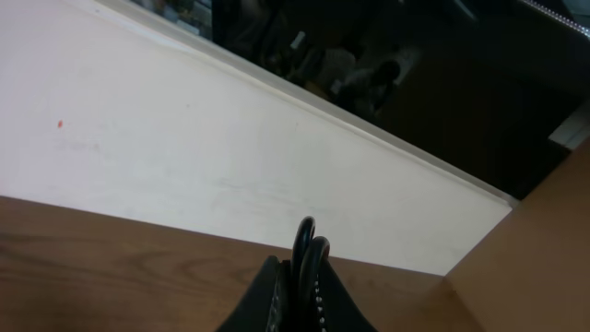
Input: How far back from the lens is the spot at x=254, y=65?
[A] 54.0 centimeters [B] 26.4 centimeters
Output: A
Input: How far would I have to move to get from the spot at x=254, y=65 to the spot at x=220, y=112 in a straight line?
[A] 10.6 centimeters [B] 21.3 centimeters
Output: A
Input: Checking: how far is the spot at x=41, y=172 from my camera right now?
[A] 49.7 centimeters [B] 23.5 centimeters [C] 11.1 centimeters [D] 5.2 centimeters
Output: A
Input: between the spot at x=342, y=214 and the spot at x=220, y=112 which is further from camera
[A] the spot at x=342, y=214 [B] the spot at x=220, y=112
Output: A
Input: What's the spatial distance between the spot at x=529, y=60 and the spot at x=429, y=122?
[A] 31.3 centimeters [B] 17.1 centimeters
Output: A
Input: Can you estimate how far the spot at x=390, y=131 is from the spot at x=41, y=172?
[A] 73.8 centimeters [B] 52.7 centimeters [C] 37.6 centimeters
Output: A
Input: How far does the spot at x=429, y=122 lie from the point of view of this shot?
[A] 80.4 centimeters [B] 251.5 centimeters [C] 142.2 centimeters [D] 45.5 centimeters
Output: A
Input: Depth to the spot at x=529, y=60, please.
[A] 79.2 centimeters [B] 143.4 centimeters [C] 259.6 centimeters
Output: A
